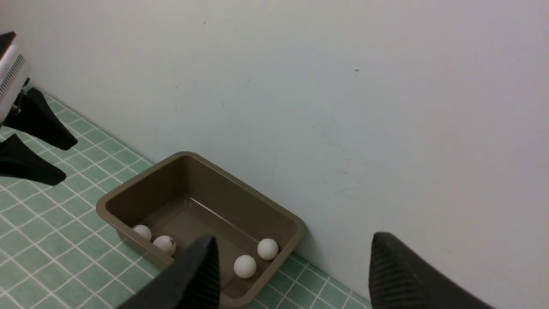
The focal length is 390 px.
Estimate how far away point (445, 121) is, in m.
0.508
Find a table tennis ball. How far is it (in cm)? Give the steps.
Position in the image: (245, 263)
Endpoints: (234, 272), (255, 261)
Size in pixels = √((255 − 234)² + (272 − 261)²) = 24 px
Actual size ≈ 3.9 cm
Distance from the camera = focal length × actual size / size in pixels = 390 × 3.9 / 24 = 63.4 cm
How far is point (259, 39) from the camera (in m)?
0.589
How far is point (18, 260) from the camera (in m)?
0.622
